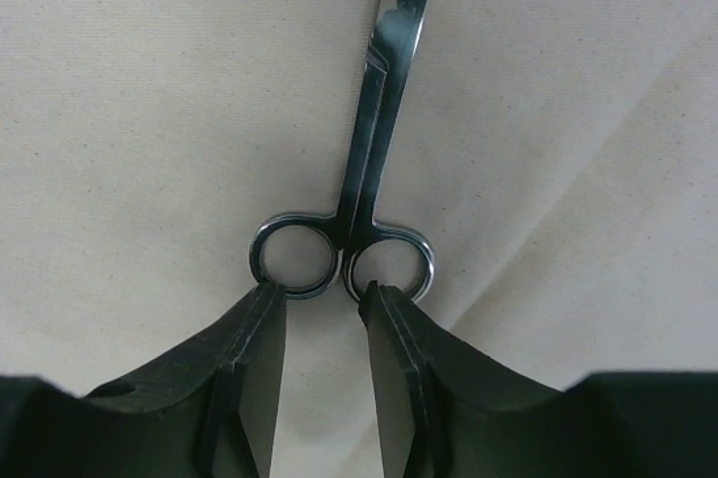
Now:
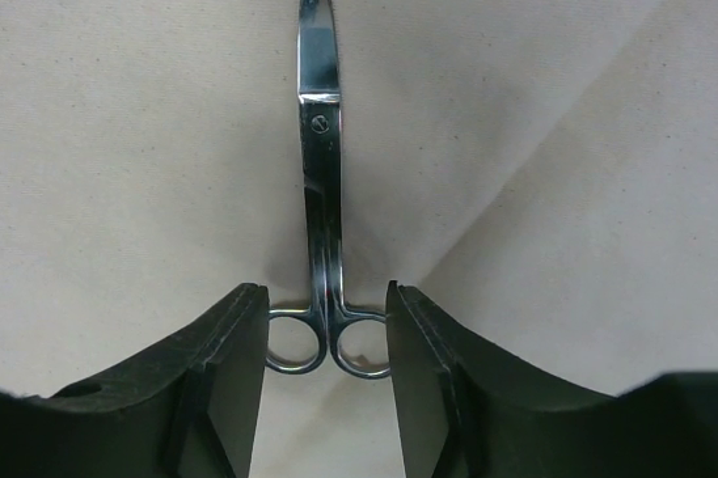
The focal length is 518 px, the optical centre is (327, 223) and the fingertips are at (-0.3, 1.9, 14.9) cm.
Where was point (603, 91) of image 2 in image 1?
[624, 143]
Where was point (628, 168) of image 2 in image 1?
[652, 215]
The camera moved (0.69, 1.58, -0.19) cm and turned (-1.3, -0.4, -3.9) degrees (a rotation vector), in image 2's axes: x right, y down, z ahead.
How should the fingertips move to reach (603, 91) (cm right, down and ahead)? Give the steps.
In image 1: (624, 143)
Lens distortion: small
Corrected for the turn = (624, 143) rotated by (1.3, 0.4, 3.9) degrees = (635, 151)
Parallax in y = 151 − 91 = 60 px
Pixels from centre = 151 − 223 = -72 px
Depth = (focal length × move down − pixels from centre × move ahead) / parallax = (518 × 1.58 − (-72) × (-0.19)) / 60 = (818.44 − 13.68) / 60 = 804.76 / 60 = 13.4 cm
Right of the camera = (x − centre x) × depth / focal length = (603 − 327) × 13.4 / 518 = 7.1 cm
Down from the camera = (y − centre y) × depth / focal length = (91 − 223) × 13.4 / 518 = -3.4 cm
Offset = (right, down, depth) − fingertips = (7.1, -3.4, 13.4) − (-0.3, 1.9, 14.9) = (7.4, -5.3, -1.5) cm
Would the fingertips close on that exact spot? no
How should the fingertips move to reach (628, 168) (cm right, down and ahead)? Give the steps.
In image 1: (652, 215)
Lens distortion: small
Corrected for the turn = (652, 215) rotated by (1.3, 0.4, 3.9) degrees = (657, 226)
Parallax in y = 226 − 168 = 58 px
Pixels from centre = 226 − 223 = 3 px
Depth = (focal length × move down − pixels from centre × move ahead) / parallax = (518 × 1.58 − 3 × (-0.19)) / 58 = (818.44 − (-0.57)) / 58 = 819.01 / 58 = 14.1 cm
Right of the camera = (x − centre x) × depth / focal length = (628 − 327) × 14.1 / 518 = 8.2 cm
Down from the camera = (y − centre y) × depth / focal length = (168 − 223) × 14.1 / 518 = -1.5 cm
Offset = (right, down, depth) − fingertips = (8.2, -1.5, 14.1) − (-0.3, 1.9, 14.9) = (8.5, -3.4, -0.8) cm
Would the fingertips close on that exact spot? no
